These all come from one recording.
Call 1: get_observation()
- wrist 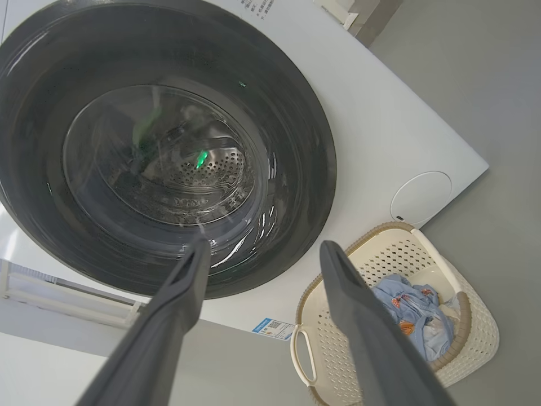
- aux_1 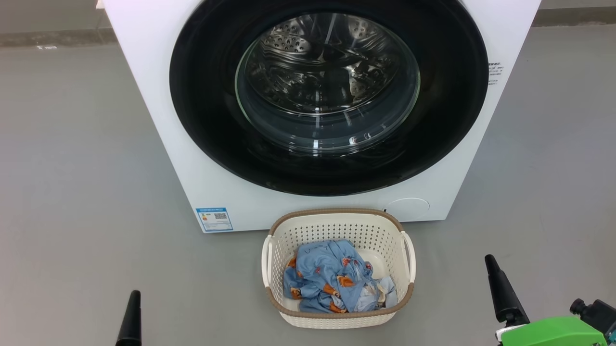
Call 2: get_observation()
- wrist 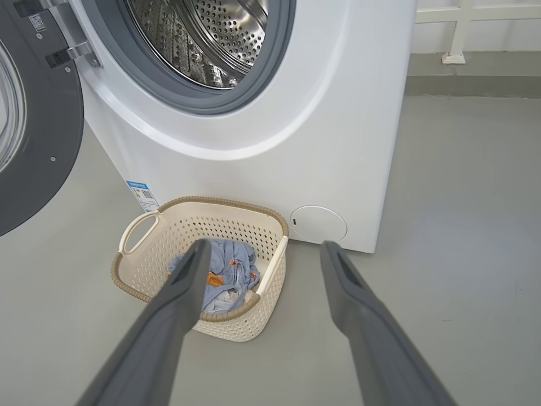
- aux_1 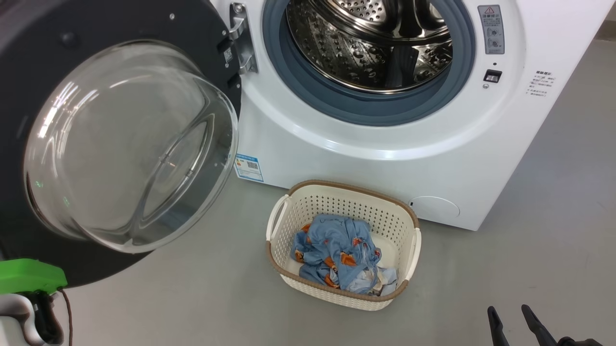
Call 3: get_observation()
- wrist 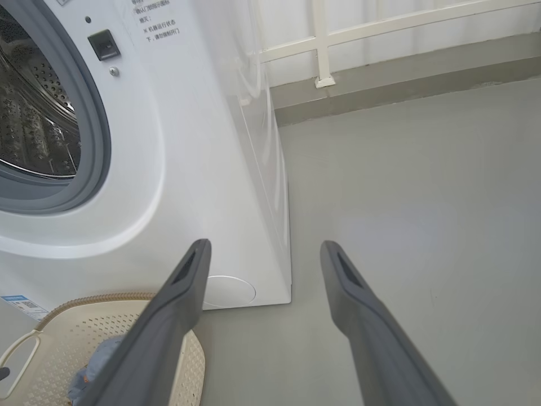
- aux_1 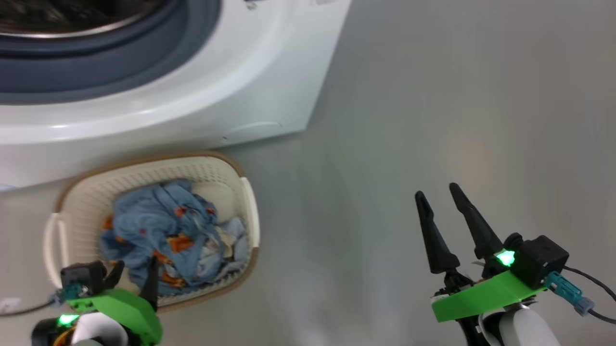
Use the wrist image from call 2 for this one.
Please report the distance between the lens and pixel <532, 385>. 35.3cm
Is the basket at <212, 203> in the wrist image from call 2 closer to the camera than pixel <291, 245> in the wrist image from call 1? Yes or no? no
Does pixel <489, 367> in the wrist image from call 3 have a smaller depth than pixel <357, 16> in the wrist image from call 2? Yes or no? no
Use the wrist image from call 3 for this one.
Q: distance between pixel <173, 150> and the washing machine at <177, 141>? 1.2cm
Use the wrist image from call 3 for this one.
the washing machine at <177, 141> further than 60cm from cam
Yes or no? no
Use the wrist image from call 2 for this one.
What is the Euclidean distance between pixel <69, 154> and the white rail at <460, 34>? 109.4cm
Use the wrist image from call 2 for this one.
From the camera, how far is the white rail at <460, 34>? 85.2cm
